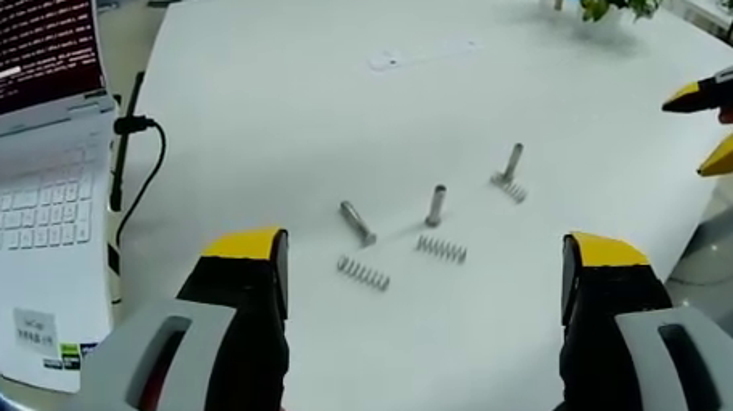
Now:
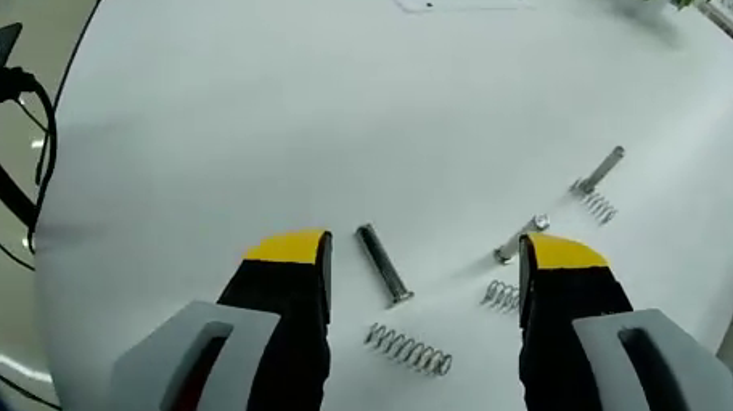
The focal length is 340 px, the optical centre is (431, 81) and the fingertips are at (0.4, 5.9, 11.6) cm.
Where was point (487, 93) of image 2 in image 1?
[437, 121]
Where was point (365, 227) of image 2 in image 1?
[344, 202]
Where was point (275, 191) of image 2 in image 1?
[287, 190]
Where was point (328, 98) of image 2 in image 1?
[321, 135]
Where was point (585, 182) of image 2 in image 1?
[503, 173]
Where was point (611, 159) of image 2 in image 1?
[517, 155]
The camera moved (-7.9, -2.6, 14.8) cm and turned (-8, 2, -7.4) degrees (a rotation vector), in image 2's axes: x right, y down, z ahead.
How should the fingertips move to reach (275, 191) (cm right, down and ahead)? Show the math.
In image 1: (287, 190)
Lens distortion: noticeable, but triangulation still works here
Corrected for the turn = (287, 190) rotated by (8, -2, 7.4) degrees = (268, 121)
Parallax in y = 121 - 191 = -70 px
Pixels from centre = 121 - 81 = 40 px
Depth = (focal length * move down - pixels from centre * move ahead) / parallax = (340 * (-2.6) - 40 * 14.8) / (-70) = (-884 - 592) / (-70) = -1476 / (-70) = 21.1 cm
Right of the camera: about -10.9 cm
Down from the camera: about 7.7 cm
Offset = (right, down, depth) - fingertips = (-10.9, 7.7, 21.1) - (0.4, 5.9, 11.6) = (-11.3, 1.8, 9.5) cm
Between the fingers? no
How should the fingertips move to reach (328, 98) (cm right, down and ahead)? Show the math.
In image 1: (321, 135)
Lens distortion: too large to triangulate
Depth: about 30.3 cm
Right of the camera: about -9.5 cm
Down from the camera: about 1.6 cm
Offset = (right, down, depth) - fingertips = (-9.5, 1.6, 30.3) - (0.4, 5.9, 11.6) = (-9.9, -4.3, 18.7) cm
Between the fingers? no
